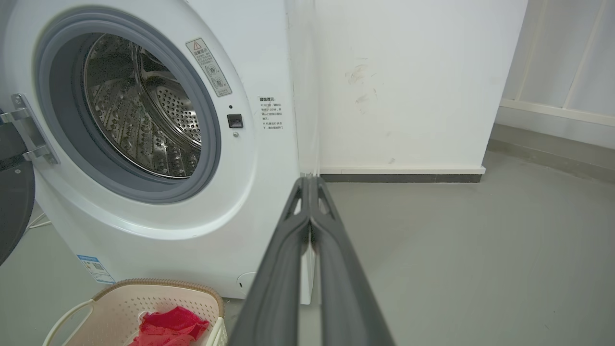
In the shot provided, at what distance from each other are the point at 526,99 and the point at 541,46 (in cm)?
25.3

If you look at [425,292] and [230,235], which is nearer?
[230,235]

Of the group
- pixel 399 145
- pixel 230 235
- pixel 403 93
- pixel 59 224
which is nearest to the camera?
pixel 230 235

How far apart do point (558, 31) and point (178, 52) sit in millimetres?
1560

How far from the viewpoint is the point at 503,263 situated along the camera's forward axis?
26.10 inches

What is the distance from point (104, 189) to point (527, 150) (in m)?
1.637

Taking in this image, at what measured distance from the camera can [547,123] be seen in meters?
1.184

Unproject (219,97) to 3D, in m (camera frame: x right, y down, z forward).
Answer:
(-0.133, -0.111, 0.363)

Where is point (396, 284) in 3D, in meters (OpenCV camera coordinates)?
(0.246, 0.312, 0.639)

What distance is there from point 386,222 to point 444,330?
0.373 meters

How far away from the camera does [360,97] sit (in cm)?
91.3

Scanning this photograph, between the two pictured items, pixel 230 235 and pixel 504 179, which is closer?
pixel 230 235

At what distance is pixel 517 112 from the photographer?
4.110 feet

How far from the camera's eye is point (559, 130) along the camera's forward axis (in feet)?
3.814

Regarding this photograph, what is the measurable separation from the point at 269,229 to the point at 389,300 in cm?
38.7

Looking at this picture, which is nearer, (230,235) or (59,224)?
(230,235)

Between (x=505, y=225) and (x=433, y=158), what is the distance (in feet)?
1.131

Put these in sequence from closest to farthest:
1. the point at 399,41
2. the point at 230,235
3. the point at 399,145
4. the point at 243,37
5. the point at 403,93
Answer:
the point at 243,37 < the point at 230,235 < the point at 399,41 < the point at 403,93 < the point at 399,145

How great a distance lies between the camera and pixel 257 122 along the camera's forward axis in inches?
13.91

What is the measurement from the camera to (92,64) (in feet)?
1.556

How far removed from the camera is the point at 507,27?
2.419 ft

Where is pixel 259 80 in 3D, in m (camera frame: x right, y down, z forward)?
(-0.064, -0.123, 0.323)

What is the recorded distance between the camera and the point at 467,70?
817mm
